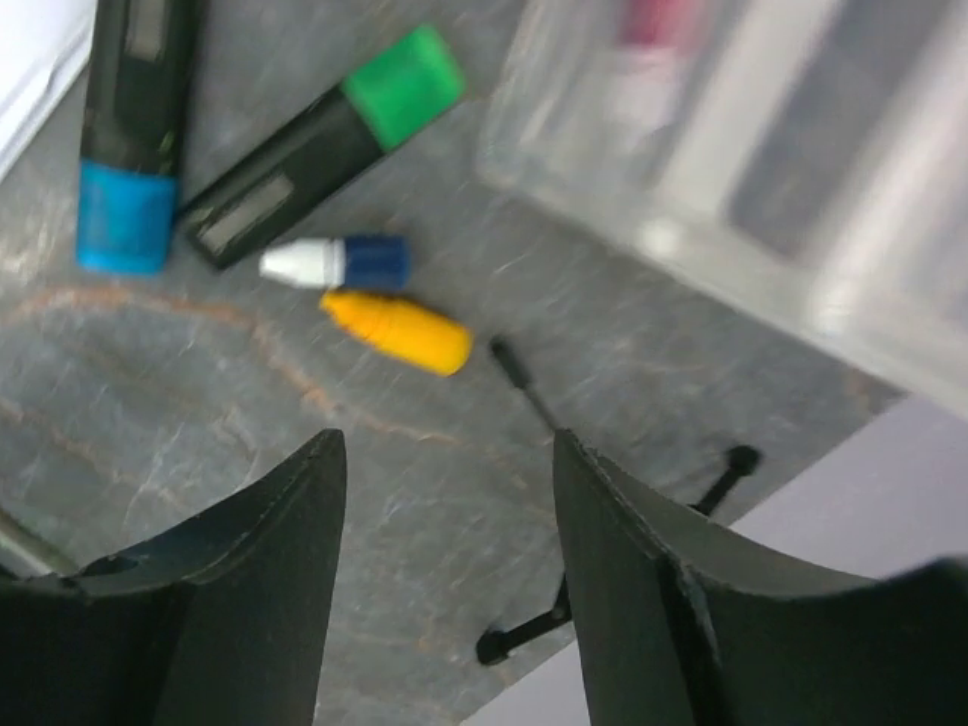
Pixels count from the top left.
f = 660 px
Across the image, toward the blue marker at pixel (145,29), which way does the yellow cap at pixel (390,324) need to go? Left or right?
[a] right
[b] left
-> [b] left
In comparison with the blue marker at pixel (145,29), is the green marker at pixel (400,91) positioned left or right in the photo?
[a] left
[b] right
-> [b] right
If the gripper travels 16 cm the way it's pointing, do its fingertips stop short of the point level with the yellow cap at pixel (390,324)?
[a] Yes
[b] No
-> [b] No
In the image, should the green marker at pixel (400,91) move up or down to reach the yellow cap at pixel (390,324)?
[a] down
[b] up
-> [a] down
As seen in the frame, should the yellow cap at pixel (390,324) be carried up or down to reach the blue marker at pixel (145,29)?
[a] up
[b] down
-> [a] up
